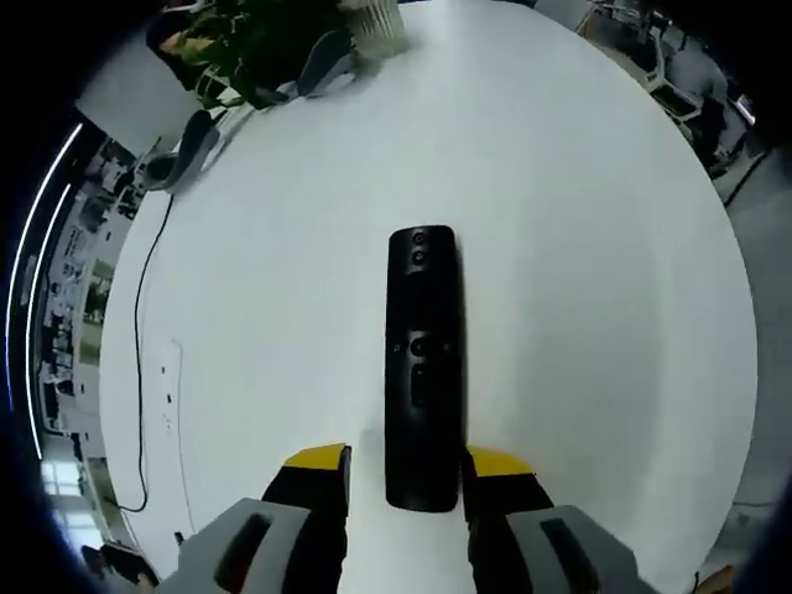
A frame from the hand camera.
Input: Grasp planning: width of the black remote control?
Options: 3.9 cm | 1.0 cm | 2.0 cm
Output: 3.9 cm
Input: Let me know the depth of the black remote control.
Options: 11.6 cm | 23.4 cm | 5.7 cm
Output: 11.6 cm
